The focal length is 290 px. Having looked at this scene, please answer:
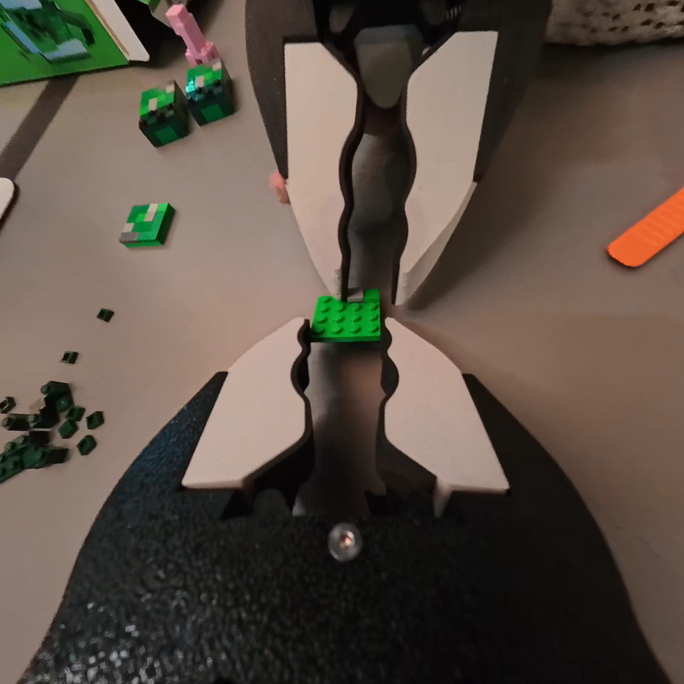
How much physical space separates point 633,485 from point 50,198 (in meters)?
0.438

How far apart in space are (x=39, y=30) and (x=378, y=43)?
16.11 inches

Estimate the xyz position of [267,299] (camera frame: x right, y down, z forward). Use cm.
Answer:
(-4.5, -2.6, 17.3)

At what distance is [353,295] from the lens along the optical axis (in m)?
0.141

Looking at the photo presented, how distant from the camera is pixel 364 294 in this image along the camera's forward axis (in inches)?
5.56

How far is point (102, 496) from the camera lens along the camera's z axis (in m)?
0.153

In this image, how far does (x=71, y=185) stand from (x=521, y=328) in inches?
14.59

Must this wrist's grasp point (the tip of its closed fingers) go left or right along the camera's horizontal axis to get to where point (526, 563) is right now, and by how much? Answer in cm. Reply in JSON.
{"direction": "right", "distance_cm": 2.9}

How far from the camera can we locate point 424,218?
0.372 ft

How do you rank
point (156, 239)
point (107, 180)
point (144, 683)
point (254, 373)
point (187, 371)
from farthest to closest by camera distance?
point (107, 180) → point (156, 239) → point (187, 371) → point (254, 373) → point (144, 683)

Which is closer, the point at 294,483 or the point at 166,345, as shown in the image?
the point at 294,483

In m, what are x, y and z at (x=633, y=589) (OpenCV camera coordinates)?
(0.102, 0.087, 0.101)

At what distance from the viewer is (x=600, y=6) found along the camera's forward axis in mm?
160

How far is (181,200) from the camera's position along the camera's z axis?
0.219 m

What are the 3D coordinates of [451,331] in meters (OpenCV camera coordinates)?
(0.055, -0.005, 0.144)

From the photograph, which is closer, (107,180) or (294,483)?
(294,483)

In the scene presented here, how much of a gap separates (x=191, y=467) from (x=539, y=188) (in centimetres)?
20.6

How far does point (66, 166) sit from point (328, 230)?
0.312 meters

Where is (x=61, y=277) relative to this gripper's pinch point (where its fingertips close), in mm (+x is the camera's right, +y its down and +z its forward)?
(-214, -40, 74)

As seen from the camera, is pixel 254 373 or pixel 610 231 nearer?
pixel 254 373

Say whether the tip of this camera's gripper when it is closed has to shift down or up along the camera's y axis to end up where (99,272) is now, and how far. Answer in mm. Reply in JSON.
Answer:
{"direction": "up", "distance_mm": 42}

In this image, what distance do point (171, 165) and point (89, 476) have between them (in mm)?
232

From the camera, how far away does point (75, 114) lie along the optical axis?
295 mm

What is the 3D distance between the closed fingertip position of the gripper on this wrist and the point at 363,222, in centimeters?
7.4

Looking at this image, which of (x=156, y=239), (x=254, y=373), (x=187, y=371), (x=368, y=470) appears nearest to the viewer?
(x=254, y=373)

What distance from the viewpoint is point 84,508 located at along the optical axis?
153 millimetres

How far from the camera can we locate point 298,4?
0.094 meters
